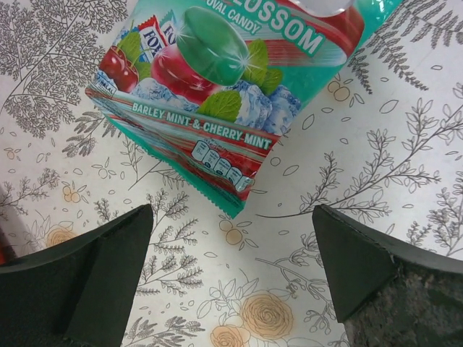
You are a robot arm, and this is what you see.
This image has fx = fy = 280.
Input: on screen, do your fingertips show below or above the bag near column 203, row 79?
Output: In the camera image, the fingertips are below the bag near column 203, row 79.
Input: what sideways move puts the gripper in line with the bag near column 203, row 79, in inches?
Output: It's 0.7 inches to the left.
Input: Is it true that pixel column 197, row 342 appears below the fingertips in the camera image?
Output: Yes.
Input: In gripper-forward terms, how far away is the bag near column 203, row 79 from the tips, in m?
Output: 0.063 meters or so.
